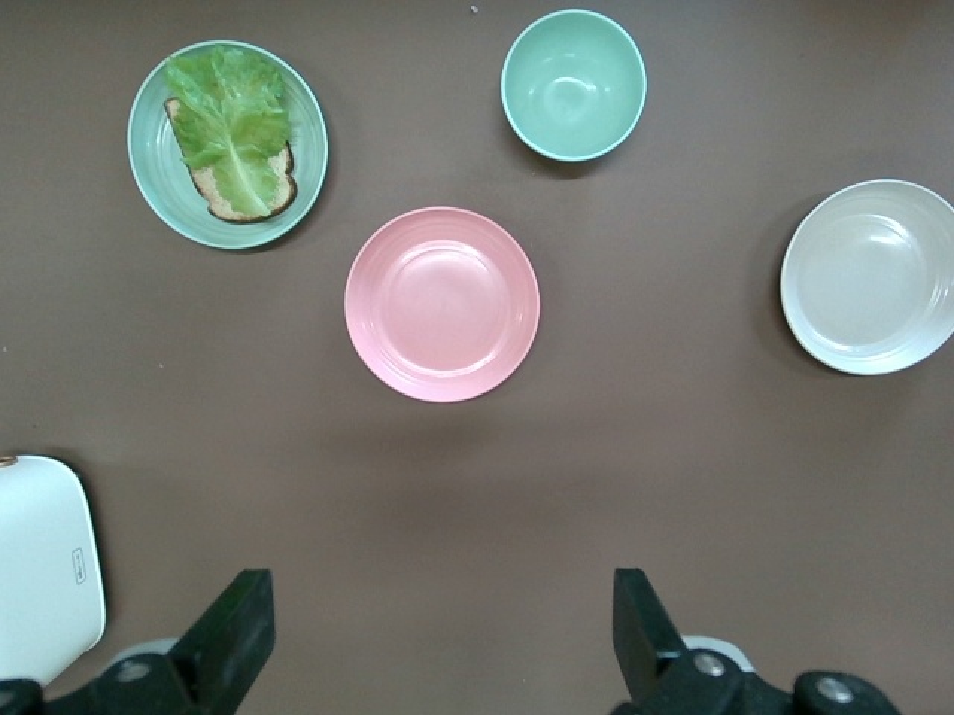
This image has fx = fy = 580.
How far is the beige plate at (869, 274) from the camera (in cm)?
58.0
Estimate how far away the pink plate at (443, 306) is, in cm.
59.2
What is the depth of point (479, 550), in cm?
64.5
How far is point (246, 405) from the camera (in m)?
0.629
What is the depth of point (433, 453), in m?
0.633
